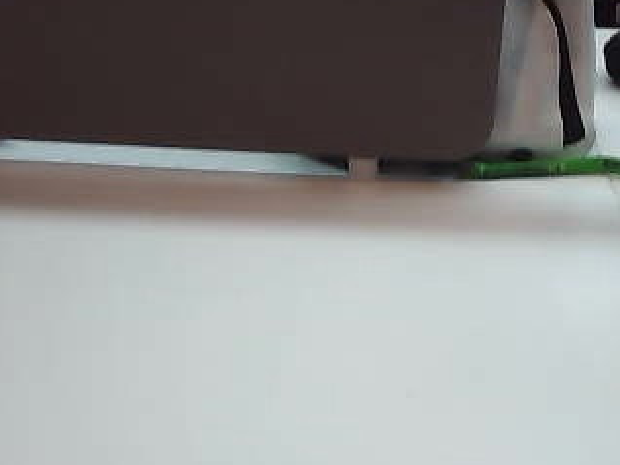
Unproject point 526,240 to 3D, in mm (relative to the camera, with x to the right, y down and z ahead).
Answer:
(150, 5, 612)

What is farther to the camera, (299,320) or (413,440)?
(299,320)

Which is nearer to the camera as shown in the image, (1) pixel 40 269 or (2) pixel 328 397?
(2) pixel 328 397

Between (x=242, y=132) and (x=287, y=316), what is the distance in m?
0.247

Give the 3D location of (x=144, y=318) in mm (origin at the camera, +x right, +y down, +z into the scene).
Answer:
(-94, 49, 511)

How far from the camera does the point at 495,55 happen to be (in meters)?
0.669

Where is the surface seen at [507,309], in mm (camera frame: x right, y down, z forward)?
(116, 45, 517)

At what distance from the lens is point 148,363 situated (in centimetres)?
46.4

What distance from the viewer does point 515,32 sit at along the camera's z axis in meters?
0.723

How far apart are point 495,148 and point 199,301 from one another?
1.059 feet

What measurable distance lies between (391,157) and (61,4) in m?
0.271

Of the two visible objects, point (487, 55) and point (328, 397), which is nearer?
point (328, 397)

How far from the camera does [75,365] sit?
463 millimetres

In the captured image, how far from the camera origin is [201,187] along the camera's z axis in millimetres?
719

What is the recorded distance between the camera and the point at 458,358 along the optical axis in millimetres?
464

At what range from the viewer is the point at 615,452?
0.385 m

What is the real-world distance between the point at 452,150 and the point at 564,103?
0.387 ft

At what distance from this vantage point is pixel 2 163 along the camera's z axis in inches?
30.49

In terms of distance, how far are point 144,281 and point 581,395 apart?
0.894 ft

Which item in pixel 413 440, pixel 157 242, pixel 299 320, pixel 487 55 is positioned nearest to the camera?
pixel 413 440

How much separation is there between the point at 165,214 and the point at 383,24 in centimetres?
21.1

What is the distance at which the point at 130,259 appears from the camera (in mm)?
588

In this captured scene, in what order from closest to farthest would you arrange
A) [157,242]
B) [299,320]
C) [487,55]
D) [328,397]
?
[328,397]
[299,320]
[157,242]
[487,55]
